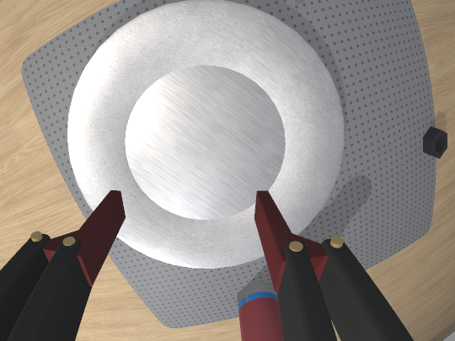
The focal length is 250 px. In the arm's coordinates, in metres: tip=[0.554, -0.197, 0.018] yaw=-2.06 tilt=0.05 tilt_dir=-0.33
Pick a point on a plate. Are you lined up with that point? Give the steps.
Plate: at (206, 130)
Spot straight below the gripper: (197, 147)
Gap right in the image ≈ 0.007 m
Gap up in the image ≈ 0.015 m
Image right, in the arm's axes = (cos(yaw), sin(yaw)) = (cos(-2.06), sin(-2.06)) = (-0.470, -0.883)
Image up, in the arm's axes = (-sin(yaw), cos(yaw)) = (0.883, -0.470)
Move = gap right · image right + gap up · image up = 0.007 · (-0.470, -0.883) + 0.015 · (0.883, -0.470) = (0.010, -0.013) m
New position = tip + move = (0.554, -0.197) + (0.010, -0.013) = (0.564, -0.210) m
Distance to move = √(0.010² + (-0.013)²) = 0.016 m
Lined up (within 0.02 m)? 0.016 < 0.02, so yes
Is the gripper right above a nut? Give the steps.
Nut: at (431, 140)
Spot straight below the gripper: (197, 147)
Gap right in the image ≈ 0.259 m
Gap up in the image ≈ 0.008 m
Image right, in the arm's axes = (cos(yaw), sin(yaw)) = (cos(-2.06), sin(-2.06)) = (-0.470, -0.883)
Image up, in the arm's axes = (-sin(yaw), cos(yaw)) = (0.883, -0.470)
Move = gap right · image right + gap up · image up = 0.259 · (-0.470, -0.883) + 0.008 · (0.883, -0.470) = (-0.115, -0.232) m
New position = tip + move = (0.554, -0.197) + (-0.115, -0.232) = (0.439, -0.429) m
Distance to move = √((-0.115)² + (-0.232)²) = 0.259 m
Lined up (within 0.02 m)? 0.259 ≥ 0.02, so no
